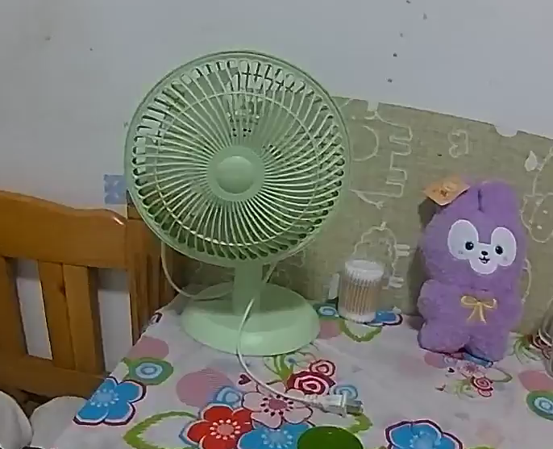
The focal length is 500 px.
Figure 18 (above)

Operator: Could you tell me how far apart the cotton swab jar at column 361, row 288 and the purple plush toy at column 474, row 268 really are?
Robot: About 6.1 inches.
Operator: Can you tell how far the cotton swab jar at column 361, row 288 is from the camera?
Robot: About 25.4 inches.
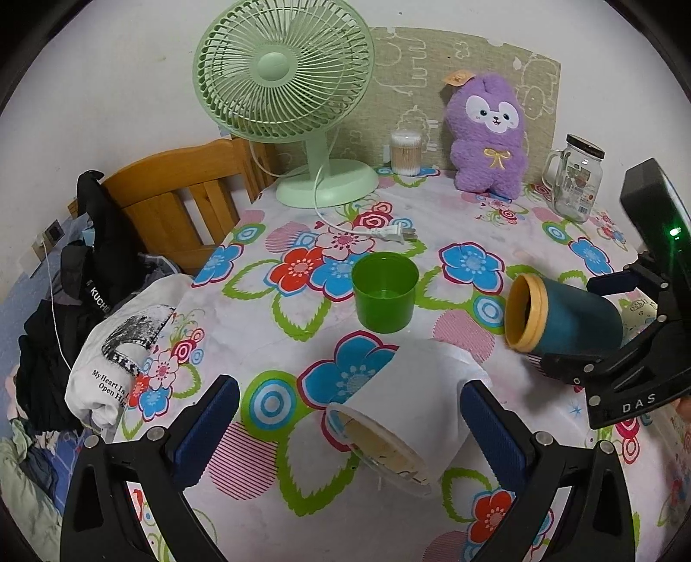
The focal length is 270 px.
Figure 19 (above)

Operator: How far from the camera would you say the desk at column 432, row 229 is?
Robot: About 12.3 inches.
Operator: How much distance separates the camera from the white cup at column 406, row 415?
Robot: About 4.2 inches.
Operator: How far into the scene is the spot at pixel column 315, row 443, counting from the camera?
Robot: About 6.5 inches.
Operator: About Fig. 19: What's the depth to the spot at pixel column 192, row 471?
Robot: About 2.4 inches.
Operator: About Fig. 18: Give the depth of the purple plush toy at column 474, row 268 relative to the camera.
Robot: About 22.4 inches.
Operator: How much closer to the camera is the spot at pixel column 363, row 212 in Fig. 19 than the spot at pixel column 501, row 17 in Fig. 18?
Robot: 8.7 inches.
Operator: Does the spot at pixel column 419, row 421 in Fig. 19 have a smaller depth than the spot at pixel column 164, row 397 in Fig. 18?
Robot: Yes.
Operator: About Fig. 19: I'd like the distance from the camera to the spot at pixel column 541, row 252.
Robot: About 10.6 inches.
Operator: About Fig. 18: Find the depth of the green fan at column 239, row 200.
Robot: About 18.1 inches.
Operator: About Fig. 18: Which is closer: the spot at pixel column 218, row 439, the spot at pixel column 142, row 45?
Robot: The spot at pixel column 218, row 439.
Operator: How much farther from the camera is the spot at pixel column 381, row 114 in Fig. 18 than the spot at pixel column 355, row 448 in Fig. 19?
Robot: 18.8 inches.
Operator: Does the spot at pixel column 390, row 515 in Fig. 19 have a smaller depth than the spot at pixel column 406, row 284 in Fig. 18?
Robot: Yes.
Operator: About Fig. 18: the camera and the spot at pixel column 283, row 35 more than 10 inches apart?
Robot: Yes.
